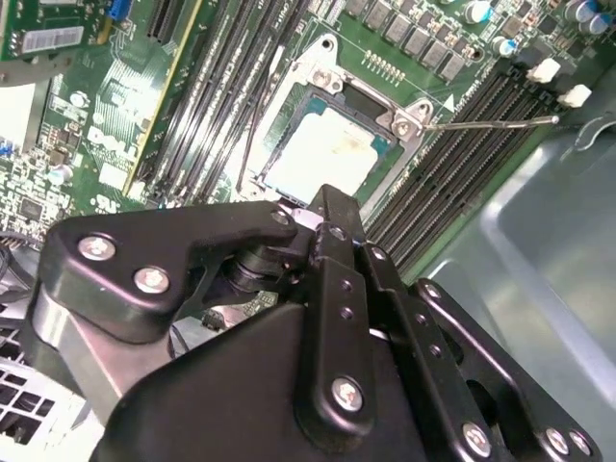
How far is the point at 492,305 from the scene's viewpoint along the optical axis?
7.07 inches

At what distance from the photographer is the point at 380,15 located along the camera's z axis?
16.3cm

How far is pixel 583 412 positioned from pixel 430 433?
89mm

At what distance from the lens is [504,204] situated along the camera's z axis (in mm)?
207

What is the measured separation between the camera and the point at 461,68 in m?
0.18

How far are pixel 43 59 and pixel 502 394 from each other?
0.611 ft

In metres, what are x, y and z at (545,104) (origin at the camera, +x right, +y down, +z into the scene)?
(0.113, -0.059, 0.178)

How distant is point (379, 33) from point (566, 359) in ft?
0.50

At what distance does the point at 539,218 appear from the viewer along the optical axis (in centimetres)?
18.1

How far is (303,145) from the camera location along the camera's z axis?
0.627 ft

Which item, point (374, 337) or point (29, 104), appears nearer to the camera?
point (374, 337)

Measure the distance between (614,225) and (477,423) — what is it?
0.12 m

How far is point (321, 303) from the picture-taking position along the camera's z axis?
84 millimetres

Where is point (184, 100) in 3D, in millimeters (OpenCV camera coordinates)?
(-60, -62, 185)

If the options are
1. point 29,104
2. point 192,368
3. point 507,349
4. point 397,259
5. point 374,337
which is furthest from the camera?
point 397,259

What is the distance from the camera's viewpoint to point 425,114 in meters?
0.19

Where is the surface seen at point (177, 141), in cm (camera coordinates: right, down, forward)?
(-6.6, -4.4, 19.6)

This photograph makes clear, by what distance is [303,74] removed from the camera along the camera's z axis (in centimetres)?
18.0

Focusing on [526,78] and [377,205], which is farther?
[377,205]

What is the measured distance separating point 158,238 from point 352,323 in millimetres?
46

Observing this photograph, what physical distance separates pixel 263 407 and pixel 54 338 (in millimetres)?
43

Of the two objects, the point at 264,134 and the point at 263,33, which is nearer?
the point at 263,33

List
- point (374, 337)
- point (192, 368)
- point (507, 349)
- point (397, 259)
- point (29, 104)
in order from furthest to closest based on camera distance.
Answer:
point (397, 259) → point (29, 104) → point (507, 349) → point (374, 337) → point (192, 368)
